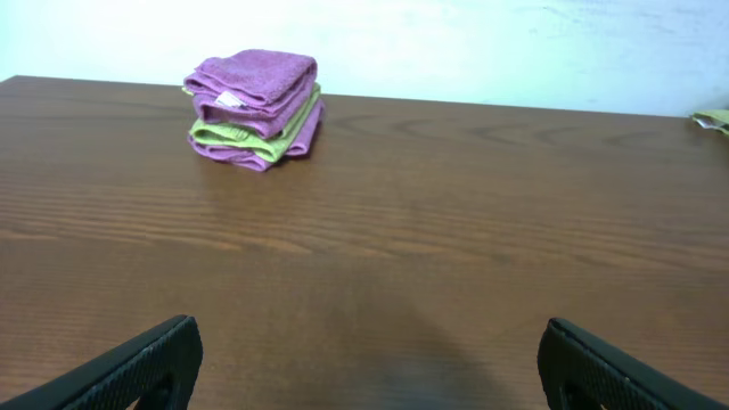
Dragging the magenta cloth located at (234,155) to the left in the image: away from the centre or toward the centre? away from the centre
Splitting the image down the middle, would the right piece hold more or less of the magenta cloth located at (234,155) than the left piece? less
